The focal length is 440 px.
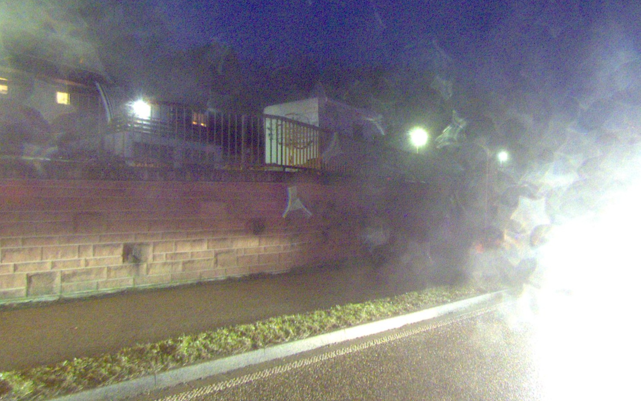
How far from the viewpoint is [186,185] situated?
6.86m

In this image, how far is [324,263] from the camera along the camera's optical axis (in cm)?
898

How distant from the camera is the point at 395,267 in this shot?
28.1 ft

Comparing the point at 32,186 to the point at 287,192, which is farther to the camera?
the point at 287,192

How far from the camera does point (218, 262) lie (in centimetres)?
715

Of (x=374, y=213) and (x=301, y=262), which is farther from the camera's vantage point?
(x=374, y=213)

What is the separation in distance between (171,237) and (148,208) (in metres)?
0.55

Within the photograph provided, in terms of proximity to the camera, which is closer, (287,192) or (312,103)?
(287,192)

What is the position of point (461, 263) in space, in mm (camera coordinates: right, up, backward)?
(2977, -1269, -9256)

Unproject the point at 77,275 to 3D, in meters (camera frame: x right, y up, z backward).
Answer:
(-3.23, -0.95, -5.88)

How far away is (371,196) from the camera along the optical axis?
11.3 meters

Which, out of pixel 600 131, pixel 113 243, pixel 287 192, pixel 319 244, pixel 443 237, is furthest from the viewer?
pixel 600 131

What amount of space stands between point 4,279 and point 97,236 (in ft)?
3.75

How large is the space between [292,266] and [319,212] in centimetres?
142

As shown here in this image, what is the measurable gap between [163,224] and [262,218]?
1710 millimetres

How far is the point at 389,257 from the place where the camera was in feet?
32.9

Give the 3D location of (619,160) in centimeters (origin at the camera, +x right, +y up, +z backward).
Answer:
(1654, 216, -2411)

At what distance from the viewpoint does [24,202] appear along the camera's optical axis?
555cm

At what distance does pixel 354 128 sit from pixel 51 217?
36.6 ft

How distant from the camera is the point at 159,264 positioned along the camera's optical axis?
6.58 meters

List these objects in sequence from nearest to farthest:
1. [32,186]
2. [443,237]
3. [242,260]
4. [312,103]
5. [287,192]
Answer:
[32,186] < [242,260] < [287,192] < [312,103] < [443,237]

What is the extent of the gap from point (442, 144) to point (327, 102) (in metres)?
48.7

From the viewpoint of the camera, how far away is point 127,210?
6.31 m
